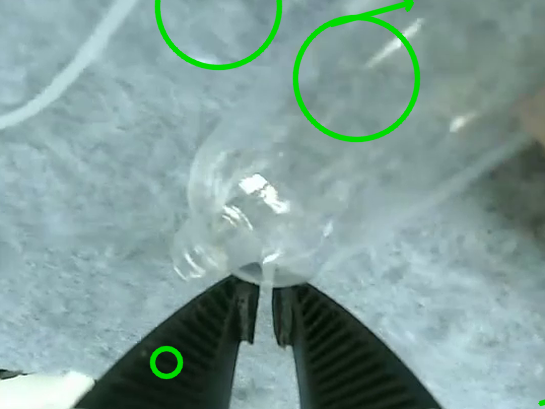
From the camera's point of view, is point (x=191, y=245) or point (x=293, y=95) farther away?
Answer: The farther one is point (x=191, y=245).
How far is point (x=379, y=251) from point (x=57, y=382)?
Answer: Roughly 14.0 cm.
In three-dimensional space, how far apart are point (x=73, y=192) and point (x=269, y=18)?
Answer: I get 8.1 cm.
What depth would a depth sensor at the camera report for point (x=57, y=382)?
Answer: Maybe 18.8 cm.
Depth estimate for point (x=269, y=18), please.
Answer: Roughly 10.6 cm from the viewpoint.
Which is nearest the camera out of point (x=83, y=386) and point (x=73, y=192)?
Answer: I'd say point (x=73, y=192).
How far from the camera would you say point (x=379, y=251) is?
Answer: Approximately 13.5 cm.
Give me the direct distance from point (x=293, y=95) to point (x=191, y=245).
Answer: It comes to 6.0 cm.
